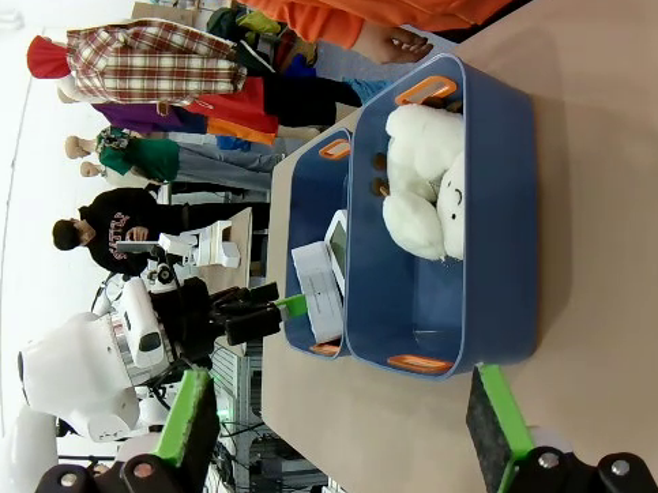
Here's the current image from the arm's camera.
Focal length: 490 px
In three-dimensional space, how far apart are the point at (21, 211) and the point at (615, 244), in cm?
About 528 centimeters, straight-line.
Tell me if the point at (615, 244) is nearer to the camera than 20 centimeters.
no
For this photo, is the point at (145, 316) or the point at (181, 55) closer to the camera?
The point at (145, 316) sits closer.
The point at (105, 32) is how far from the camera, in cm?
Its depth is about 153 centimeters.
